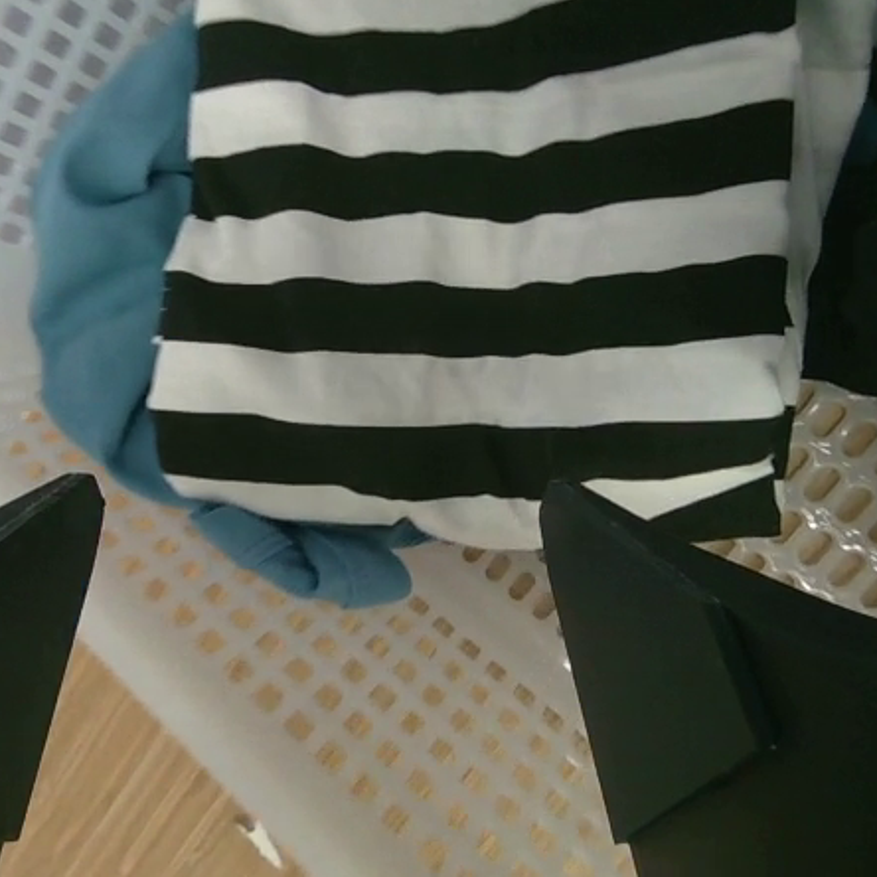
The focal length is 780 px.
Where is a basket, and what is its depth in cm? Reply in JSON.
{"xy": [401, 739], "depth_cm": 19.7}
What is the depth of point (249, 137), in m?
0.210
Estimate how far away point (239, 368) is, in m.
0.204
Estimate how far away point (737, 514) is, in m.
0.192
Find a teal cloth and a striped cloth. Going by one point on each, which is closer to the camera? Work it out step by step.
Teal cloth: at (113, 186), depth ~ 22.7 cm
Striped cloth: at (477, 269), depth ~ 20.3 cm
Depths: 20.3 < 22.7
Closer: striped cloth
